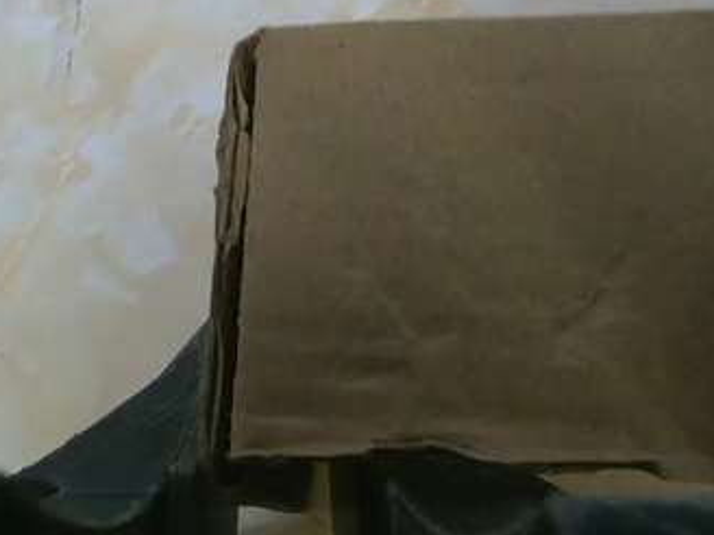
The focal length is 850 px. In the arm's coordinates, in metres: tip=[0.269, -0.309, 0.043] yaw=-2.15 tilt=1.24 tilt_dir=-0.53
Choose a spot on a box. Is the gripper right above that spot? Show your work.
Box: pixel (510, 238)
Going straight down, the gripper lands at: (282, 332)
Offset right in the picture: about 0.034 m
Offset up in the picture: about -0.006 m (as if seen from straight overhead; perspective puts the point's pixel above the landing spot)
Picture right, in the arm's axes = (cos(yaw), sin(yaw)) = (cos(-2.15), sin(-2.15)) = (-0.547, -0.837)
Picture up, in the arm's axes = (-sin(yaw), cos(yaw)) = (0.837, -0.547)
Move = offset right * picture right + offset up * picture up = 0.034 * (-0.547, -0.837) + (-0.006) * (0.837, -0.547) = (-0.024, -0.025) m
New position = tip + move = (0.269, -0.309) + (-0.024, -0.025) = (0.245, -0.334) m
Length of the move = sqrt((-0.024)^2 + (-0.025)^2) = 0.035 m
Lined up (within 0.02 m)? 0.035 >= 0.02, so no
